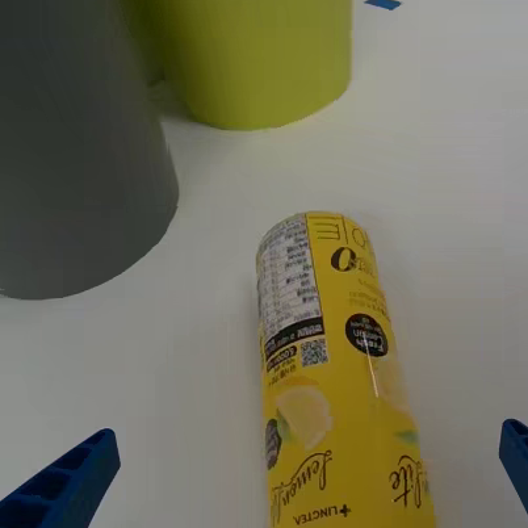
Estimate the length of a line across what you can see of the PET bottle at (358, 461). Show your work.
Physical span ≈ 5.9 cm
Opposite edges: (266, 469), (420, 457)
Apparent span = √((420 - 266)² + (469 - 457)²) = 154 px
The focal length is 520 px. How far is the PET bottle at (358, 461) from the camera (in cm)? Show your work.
Depth = focal length × physical span / apparent span = 520 × 5.9 / 154 = 19.9 cm
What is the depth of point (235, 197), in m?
0.374
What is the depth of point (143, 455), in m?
0.253
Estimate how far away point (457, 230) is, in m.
0.311
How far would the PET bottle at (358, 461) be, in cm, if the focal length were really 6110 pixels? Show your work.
Depth = focal length × physical span / apparent span = 6110 × 5.9 / 154 = 234.1 cm
